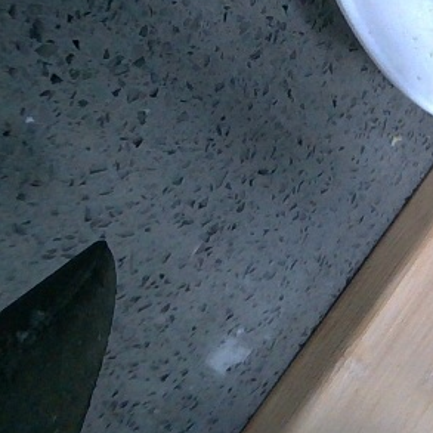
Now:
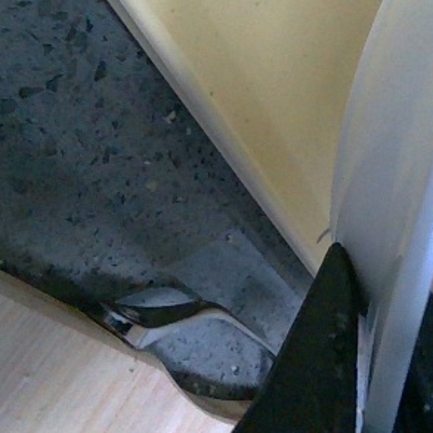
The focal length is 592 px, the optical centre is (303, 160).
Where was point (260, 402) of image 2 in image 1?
on the gripper
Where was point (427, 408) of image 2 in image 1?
on the gripper
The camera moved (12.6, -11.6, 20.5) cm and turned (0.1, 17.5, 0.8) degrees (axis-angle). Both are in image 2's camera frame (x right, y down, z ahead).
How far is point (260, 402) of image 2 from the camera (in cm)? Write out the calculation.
Same point in image 1: it moves with the camera, so can't triangulate
Estimated depth ≈ 6.3 cm
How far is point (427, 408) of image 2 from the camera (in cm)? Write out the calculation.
Same point in image 1: it moves with the camera, so can't triangulate
Estimated depth ≈ 6.3 cm
